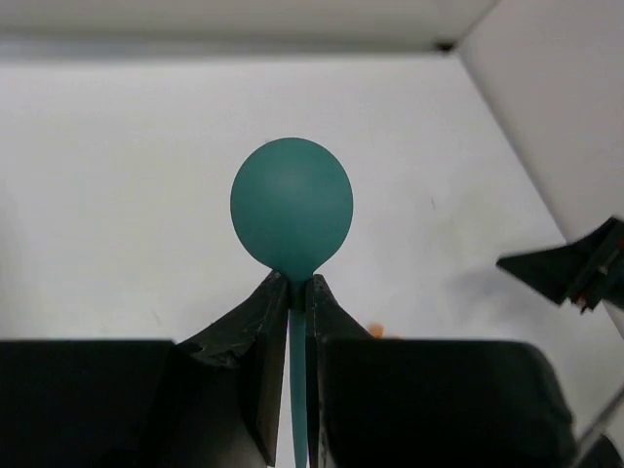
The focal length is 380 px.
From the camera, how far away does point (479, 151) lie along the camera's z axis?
719 millimetres

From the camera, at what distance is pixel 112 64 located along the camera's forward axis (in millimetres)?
466

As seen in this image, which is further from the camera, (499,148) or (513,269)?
(499,148)

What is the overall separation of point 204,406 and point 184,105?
1.642ft

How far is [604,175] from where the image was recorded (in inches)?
26.12

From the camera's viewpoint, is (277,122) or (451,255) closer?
(277,122)

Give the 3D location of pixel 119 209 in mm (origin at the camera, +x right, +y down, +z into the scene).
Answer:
(-205, -30, 405)

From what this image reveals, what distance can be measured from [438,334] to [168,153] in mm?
419

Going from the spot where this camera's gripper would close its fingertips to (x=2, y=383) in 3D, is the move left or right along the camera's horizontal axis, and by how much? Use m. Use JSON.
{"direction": "left", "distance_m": 0.020}

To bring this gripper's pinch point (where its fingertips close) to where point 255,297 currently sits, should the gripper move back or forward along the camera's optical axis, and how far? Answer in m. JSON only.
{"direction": "back", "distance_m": 0.038}

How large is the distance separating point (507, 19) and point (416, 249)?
0.526 meters

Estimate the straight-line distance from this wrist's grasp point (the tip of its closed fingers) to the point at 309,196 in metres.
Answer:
0.034

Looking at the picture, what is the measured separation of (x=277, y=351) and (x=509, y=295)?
0.602 m

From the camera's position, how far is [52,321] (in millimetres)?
343

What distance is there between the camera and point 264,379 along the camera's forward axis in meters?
0.077

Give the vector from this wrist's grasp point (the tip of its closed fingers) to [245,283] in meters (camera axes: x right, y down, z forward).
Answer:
(-0.069, 0.035, 0.284)

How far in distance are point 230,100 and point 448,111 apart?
42.9cm

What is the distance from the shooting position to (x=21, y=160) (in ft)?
1.256

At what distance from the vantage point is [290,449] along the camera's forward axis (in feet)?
1.268

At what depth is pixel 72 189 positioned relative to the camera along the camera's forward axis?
0.392 m

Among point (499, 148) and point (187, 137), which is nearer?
point (187, 137)

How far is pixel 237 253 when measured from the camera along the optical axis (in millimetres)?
443

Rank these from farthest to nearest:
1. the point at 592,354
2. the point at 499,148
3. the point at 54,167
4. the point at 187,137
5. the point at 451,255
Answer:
the point at 499,148
the point at 592,354
the point at 451,255
the point at 187,137
the point at 54,167

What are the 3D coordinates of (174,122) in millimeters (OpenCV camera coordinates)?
(-170, -142, 471)

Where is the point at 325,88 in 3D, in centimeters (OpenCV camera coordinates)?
(2.1, -23.7, 60.6)

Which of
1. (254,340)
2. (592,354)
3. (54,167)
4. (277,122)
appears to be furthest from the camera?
(592,354)

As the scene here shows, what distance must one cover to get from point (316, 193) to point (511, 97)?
796 mm
